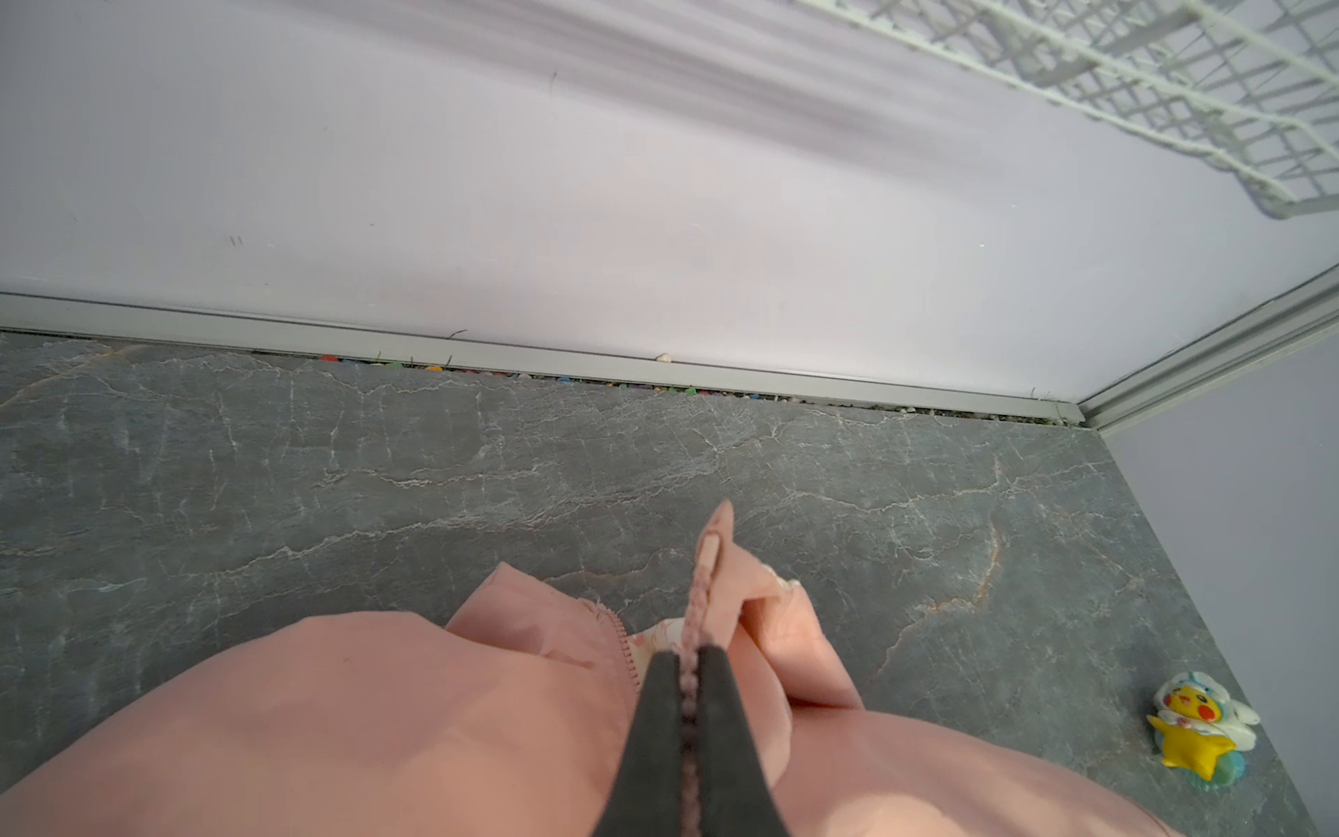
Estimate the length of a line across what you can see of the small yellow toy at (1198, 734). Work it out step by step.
Real span ≈ 6.1 cm
Edge pixels: (1180, 767), (1226, 689)
Apparent span = sqrt((1226 - 1180)^2 + (767 - 689)^2) = 91 px
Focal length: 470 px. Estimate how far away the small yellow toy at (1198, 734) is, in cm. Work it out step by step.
Depth = focal length * real span / apparent span = 470 * 6.1 / 91 = 31.5 cm
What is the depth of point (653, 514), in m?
0.303
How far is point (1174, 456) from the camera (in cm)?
48.2
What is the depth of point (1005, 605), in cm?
35.9
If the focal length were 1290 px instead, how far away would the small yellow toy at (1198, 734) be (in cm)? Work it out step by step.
Depth = focal length * real span / apparent span = 1290 * 6.1 / 91 = 86.5 cm
